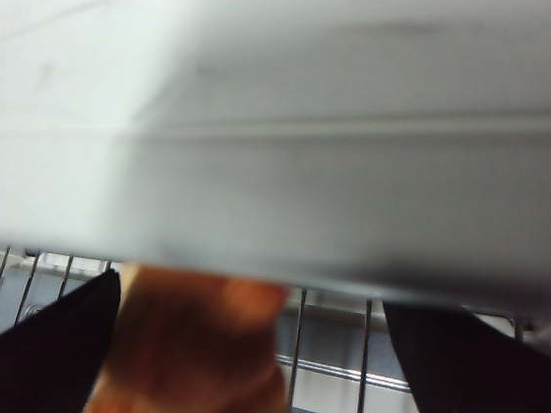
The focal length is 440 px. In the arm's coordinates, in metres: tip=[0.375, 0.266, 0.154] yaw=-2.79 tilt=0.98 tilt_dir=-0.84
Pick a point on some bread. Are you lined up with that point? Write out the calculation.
Bread: pixel (194, 344)
Where the gripper would land, going straight down: (253, 282)
Error right in the image ≈ -0.014 m
Error up in the image ≈ -0.016 m
Image right, in the arm's axes = (cos(yaw), sin(yaw)) = (cos(-2.79), sin(-2.79)) = (-0.939, -0.344)
Image up, in the arm's axes = (-sin(yaw), cos(yaw)) = (0.344, -0.939)
Move = error right × image right + error up × image up = -0.014 × (-0.939, -0.344) + (-0.016) × (0.344, -0.939) = (0.008, 0.020) m
New position = tip + move = (0.375, 0.266) + (0.008, 0.020) = (0.383, 0.286) m
Distance to move = √(0.008² + 0.020²) = 0.022 m
Lined up (within 0.02 m)? 0.022 ≥ 0.02, so no
